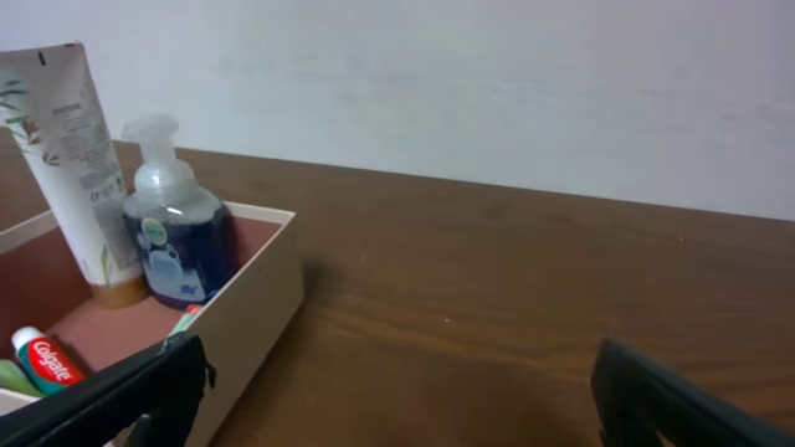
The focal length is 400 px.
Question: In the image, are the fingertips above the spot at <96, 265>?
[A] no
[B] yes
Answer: A

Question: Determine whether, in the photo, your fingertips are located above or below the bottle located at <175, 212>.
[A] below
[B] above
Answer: A

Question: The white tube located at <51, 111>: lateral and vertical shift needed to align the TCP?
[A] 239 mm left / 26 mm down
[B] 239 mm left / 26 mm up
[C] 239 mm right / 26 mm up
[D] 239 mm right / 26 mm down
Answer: B

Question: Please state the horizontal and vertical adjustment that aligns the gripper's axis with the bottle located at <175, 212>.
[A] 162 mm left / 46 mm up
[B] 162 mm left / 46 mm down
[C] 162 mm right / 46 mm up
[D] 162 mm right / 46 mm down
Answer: B

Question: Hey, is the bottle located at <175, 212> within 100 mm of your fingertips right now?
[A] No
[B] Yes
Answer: A

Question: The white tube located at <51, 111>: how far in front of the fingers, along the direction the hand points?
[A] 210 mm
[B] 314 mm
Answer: A

